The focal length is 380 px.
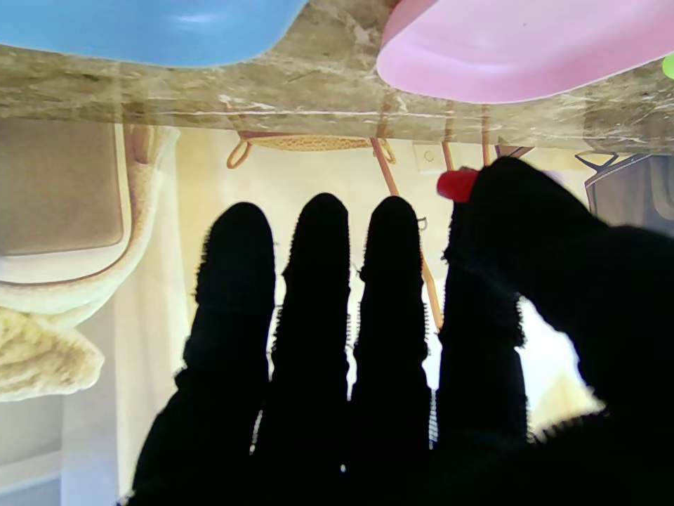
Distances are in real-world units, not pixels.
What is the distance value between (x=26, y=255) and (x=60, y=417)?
0.126 m

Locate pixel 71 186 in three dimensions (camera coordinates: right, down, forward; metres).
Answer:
(-0.221, -0.056, 0.334)

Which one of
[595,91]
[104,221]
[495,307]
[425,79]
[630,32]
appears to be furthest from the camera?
[104,221]

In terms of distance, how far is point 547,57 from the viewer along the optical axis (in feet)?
0.648

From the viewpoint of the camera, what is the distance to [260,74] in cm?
23.8

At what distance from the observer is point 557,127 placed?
0.380 m

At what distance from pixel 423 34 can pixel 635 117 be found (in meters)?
0.289

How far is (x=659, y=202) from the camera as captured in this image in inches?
24.72

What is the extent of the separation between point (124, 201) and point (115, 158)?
0.040m

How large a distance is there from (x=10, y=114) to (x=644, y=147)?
69.1 cm

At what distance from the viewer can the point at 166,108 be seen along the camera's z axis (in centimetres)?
29.8

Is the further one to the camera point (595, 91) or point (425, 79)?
point (595, 91)

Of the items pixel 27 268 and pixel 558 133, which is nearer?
pixel 27 268

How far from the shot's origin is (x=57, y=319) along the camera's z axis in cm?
31.2

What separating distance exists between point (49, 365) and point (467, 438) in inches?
12.98

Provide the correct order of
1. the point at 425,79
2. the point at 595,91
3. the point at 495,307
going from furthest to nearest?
the point at 595,91, the point at 425,79, the point at 495,307

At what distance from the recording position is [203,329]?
0.095 meters

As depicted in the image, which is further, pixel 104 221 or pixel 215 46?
pixel 104 221

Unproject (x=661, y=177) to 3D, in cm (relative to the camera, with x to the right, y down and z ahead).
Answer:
(55.8, -13.0, 61.4)

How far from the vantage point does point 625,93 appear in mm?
276

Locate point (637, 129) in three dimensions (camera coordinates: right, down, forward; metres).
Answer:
(0.323, -0.132, 0.385)

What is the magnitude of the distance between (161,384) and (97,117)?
0.735 feet

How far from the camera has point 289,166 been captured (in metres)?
0.422
